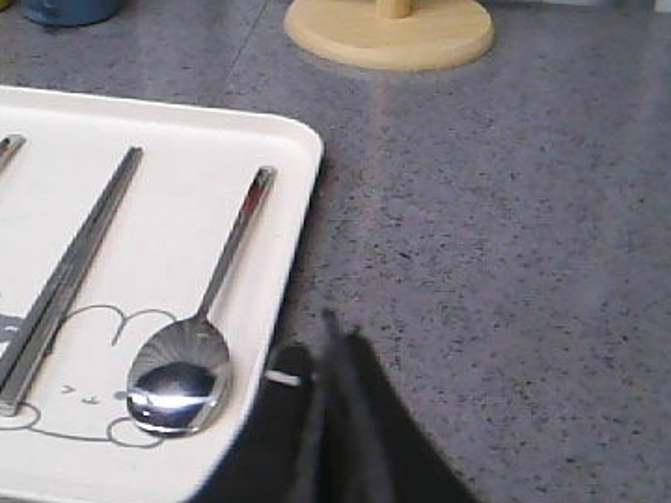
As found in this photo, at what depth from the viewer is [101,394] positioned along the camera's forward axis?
34.2 centimetres

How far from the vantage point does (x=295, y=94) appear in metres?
0.56

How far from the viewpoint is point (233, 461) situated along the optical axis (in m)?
0.09

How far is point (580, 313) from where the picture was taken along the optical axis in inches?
15.63

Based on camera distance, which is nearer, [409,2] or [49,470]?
[49,470]

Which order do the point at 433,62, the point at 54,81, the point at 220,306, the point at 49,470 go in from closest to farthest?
1. the point at 49,470
2. the point at 220,306
3. the point at 54,81
4. the point at 433,62

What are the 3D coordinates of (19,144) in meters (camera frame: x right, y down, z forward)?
(-0.168, -0.057, 0.482)

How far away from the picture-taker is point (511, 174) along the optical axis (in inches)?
19.25

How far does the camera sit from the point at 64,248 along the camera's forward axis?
1.350 feet

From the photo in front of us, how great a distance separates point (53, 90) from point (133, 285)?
0.20 metres

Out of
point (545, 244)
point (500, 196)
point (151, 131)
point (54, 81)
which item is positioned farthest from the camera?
point (54, 81)

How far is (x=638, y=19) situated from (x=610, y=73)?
115 millimetres

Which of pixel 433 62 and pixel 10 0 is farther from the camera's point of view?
pixel 10 0

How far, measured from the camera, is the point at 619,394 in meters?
0.36

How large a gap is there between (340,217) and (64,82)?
215 mm

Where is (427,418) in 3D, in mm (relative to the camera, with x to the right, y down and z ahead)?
(33, 60, 344)

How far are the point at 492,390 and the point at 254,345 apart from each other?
3.67 inches

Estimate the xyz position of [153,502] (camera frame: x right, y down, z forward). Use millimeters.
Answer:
(-56, 76, 289)

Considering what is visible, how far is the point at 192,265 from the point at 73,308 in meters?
0.06

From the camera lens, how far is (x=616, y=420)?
1.144 ft

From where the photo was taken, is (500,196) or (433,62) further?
(433,62)

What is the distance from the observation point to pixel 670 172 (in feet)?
1.64

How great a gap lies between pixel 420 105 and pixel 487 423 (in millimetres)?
257
